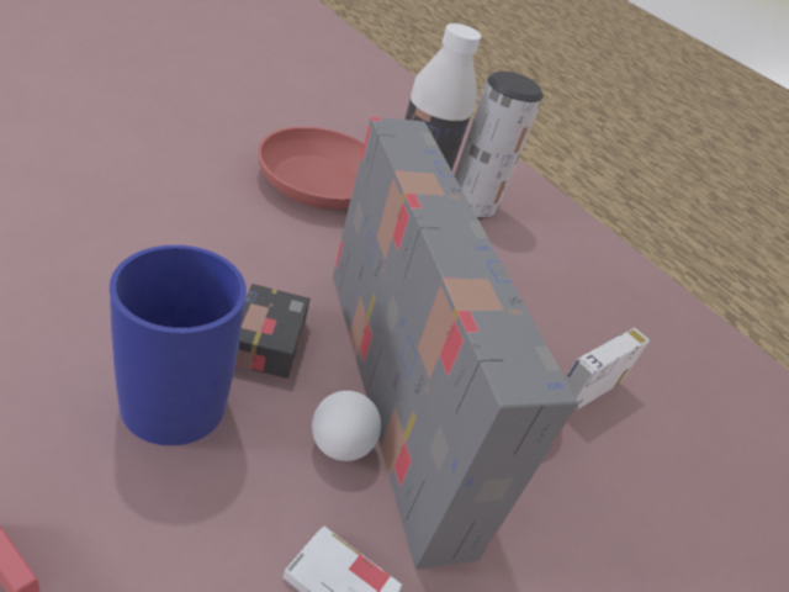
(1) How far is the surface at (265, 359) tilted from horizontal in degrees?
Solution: 90
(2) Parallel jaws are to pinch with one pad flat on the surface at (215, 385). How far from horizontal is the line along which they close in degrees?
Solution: 2
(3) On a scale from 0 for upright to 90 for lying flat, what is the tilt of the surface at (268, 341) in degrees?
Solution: 88
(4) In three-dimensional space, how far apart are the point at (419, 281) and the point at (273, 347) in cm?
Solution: 12.6
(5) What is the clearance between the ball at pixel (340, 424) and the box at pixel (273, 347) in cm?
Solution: 4.1
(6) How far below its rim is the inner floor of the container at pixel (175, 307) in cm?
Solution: 9.5
